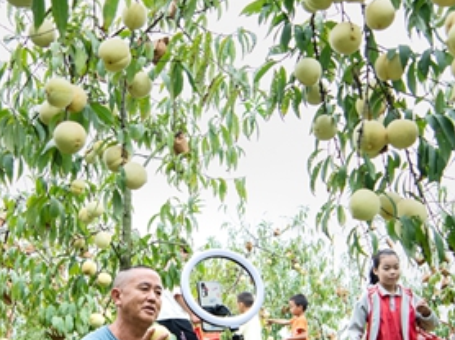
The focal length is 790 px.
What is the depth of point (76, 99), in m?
1.833
